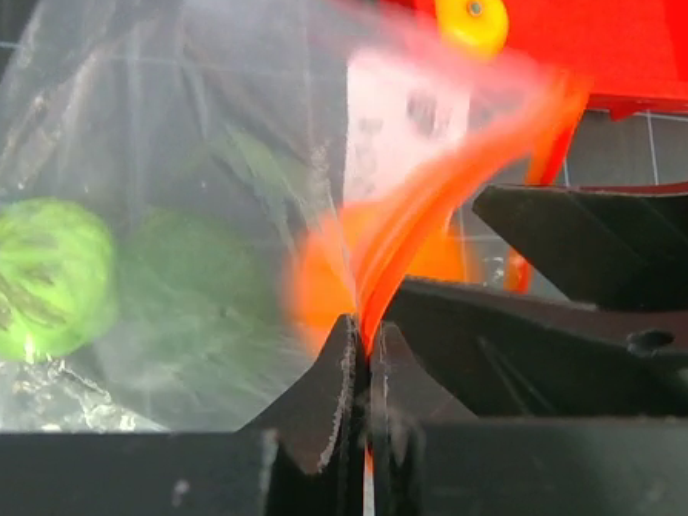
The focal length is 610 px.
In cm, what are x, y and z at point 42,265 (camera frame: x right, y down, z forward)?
(-15.6, 0.4, 32.1)

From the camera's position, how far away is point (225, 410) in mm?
337

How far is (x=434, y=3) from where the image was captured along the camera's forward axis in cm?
36.4

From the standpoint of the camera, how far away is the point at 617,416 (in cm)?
13.5

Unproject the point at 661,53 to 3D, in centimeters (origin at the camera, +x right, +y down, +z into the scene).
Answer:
(28.6, -18.5, 52.6)

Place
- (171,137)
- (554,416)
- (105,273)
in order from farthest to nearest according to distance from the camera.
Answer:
(171,137) > (105,273) > (554,416)

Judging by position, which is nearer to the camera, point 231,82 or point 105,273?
point 105,273

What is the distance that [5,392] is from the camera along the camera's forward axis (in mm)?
305

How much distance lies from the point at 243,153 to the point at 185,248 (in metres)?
0.07

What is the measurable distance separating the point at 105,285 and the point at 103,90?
0.358 feet

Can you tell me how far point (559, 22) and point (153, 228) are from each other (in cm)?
36.0

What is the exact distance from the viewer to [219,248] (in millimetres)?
352

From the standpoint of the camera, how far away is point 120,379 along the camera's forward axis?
0.33 meters

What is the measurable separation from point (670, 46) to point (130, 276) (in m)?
0.50

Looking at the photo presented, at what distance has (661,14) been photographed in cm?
53.4

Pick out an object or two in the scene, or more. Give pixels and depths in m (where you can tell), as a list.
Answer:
- zipper (457, 180)
- zip-top bag (120, 73): 0.348 m

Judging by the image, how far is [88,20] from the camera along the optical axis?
0.34 m

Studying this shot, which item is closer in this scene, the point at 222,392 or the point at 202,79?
the point at 222,392
